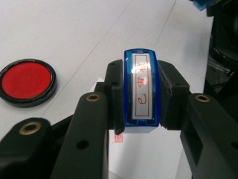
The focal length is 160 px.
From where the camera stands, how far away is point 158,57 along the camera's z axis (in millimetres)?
293

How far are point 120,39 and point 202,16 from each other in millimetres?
250

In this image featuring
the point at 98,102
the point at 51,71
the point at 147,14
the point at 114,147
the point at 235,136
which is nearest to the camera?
the point at 235,136

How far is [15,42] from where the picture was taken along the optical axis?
0.832 ft

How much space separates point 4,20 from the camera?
0.273m

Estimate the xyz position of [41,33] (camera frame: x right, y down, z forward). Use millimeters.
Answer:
(-128, -93, 273)

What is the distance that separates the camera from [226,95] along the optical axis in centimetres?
41.6

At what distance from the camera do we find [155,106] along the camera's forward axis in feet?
0.323

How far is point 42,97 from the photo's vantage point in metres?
0.204

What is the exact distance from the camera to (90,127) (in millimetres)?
61

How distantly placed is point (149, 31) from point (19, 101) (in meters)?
0.259

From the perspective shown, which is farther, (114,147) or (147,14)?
(147,14)

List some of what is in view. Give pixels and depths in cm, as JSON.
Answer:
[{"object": "blue stamp", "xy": [141, 91], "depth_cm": 9.9}]

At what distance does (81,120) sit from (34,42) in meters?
0.244

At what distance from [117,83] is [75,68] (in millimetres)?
175

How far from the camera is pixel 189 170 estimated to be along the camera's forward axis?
0.197 m

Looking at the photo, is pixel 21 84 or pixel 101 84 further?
pixel 21 84

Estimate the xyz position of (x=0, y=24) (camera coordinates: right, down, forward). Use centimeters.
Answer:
(-18.8, -10.4, 26.7)
